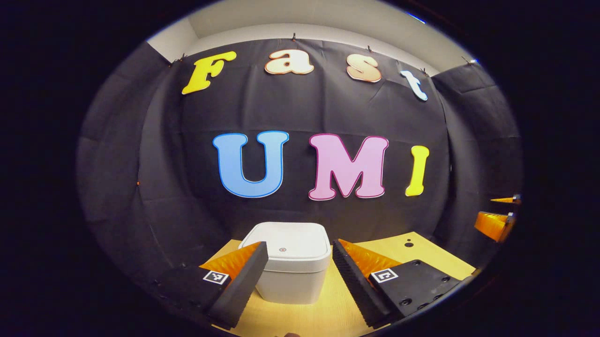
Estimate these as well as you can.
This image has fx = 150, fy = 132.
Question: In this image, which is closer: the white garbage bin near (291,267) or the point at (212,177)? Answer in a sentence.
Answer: It looks like the white garbage bin near (291,267) is nearer.

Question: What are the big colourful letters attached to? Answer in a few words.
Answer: a black cloth backdrop

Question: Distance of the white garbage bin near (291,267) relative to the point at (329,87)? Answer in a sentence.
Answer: The distance is about 74.2 centimetres.

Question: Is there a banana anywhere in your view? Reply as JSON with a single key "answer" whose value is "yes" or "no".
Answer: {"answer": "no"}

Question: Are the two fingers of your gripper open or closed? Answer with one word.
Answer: open

